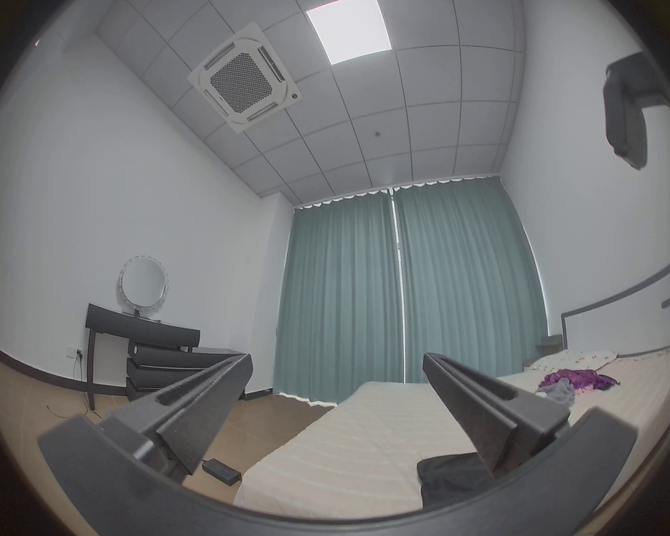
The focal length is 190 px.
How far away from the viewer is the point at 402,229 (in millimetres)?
2277

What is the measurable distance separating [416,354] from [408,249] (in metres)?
1.189

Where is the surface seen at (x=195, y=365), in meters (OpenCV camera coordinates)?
(-1.288, 0.894, 1.358)

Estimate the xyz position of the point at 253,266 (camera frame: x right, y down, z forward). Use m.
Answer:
(-1.094, -0.023, 2.387)

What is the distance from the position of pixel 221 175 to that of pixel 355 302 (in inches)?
96.67

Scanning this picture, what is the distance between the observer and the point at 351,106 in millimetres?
1524

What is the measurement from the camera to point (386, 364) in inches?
70.84

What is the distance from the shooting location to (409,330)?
184.3 centimetres

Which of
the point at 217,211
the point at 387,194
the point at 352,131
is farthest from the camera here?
the point at 387,194

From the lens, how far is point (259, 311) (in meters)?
2.196

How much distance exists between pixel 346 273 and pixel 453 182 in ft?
6.629

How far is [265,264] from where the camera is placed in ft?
7.847

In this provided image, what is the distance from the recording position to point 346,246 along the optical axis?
8.220 ft

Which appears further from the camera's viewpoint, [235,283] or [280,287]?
[280,287]

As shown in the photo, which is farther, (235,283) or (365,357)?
(235,283)

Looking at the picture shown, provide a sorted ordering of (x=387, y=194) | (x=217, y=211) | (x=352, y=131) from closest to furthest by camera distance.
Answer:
(x=352, y=131)
(x=217, y=211)
(x=387, y=194)

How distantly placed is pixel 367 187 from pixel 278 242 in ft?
5.094

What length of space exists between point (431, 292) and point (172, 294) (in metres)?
2.730

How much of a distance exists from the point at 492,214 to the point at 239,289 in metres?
3.428

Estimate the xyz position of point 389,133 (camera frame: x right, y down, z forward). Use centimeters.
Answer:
(60.6, -152.0, 178.4)

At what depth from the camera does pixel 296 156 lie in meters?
2.159

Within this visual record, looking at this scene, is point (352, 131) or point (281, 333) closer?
point (352, 131)

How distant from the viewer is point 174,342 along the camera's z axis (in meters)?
1.228
